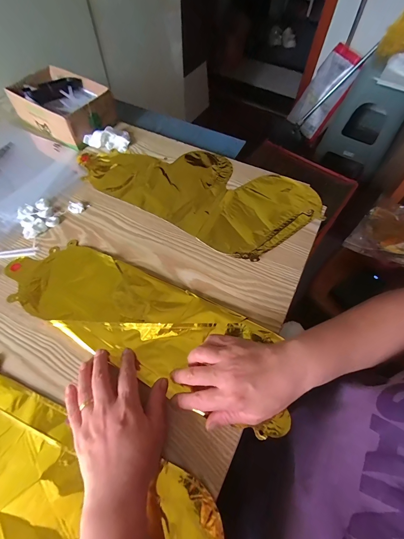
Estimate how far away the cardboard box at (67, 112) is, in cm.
56.6
